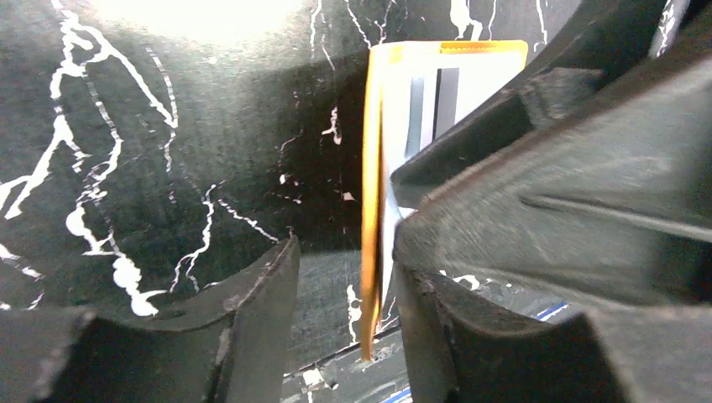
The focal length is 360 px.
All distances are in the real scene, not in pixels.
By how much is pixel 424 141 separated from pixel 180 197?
0.107m

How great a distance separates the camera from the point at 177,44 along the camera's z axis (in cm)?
11.9

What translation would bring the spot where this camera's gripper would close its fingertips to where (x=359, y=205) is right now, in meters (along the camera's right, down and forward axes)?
(0.007, -0.018, 0.030)

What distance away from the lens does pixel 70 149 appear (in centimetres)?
11.6

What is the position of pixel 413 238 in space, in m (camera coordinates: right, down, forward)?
(0.017, 0.009, 0.097)

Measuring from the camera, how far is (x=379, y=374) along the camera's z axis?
243mm

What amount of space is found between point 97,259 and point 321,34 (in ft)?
0.390

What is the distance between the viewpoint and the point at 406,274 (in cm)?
11.8

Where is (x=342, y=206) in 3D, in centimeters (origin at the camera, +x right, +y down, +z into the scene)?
(-0.3, 0.1, 17.6)

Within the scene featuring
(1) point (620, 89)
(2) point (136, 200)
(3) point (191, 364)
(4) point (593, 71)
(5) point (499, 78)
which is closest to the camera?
(3) point (191, 364)

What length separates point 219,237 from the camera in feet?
0.497

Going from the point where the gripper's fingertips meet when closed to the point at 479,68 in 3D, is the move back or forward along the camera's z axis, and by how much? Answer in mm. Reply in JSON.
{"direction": "forward", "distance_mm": 22}

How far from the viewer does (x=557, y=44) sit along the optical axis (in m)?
0.116

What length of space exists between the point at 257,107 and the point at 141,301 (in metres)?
0.091

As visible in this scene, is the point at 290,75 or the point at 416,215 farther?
the point at 290,75

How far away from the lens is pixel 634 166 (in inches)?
3.17

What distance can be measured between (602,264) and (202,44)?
0.138m

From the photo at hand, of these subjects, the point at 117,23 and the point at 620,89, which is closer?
the point at 620,89

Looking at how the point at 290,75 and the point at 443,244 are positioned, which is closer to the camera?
the point at 443,244

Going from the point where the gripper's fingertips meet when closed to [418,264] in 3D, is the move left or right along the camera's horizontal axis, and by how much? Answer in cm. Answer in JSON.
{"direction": "right", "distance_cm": 2.1}

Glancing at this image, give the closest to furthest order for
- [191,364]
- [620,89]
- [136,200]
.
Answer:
[191,364], [620,89], [136,200]

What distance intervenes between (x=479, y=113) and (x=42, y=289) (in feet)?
0.536

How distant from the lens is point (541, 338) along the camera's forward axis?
0.041 m

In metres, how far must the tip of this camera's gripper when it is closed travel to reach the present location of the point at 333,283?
0.048

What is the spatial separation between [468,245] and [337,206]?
0.289 feet

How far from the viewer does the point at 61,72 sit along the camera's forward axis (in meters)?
0.108

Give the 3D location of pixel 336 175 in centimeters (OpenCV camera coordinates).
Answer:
(-0.6, -1.3, 16.7)
